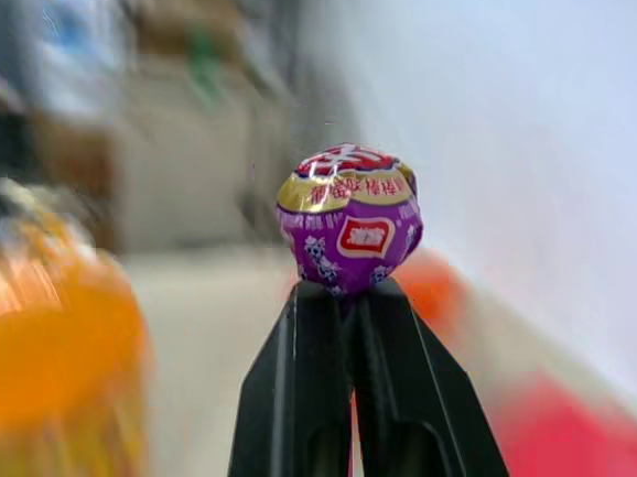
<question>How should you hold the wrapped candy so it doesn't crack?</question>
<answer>Grip it gently by its stick.</answer>
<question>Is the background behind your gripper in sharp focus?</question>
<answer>No, the background is blurry.</answer>
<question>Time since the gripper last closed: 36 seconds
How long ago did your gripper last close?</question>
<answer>36 seconds ago</answer>
<question>Say the depth of the spot at [311, 188]. (in millimetres)</question>
<answer>Roughly 80 millimeters.</answer>
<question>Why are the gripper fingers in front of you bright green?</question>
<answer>They aren't green; the gripper fingers are black.</answer>
